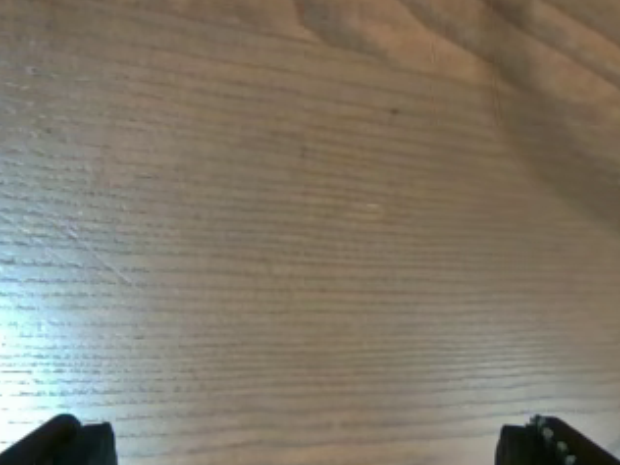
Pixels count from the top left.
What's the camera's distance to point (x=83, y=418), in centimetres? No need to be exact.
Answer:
21 cm
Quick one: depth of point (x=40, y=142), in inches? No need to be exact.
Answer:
7 in
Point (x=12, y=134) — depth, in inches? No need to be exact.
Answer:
7 in
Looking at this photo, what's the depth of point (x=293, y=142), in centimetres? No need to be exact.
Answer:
22 cm
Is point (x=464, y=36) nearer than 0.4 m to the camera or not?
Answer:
Yes
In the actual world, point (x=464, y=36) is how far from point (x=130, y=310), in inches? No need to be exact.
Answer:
6 in
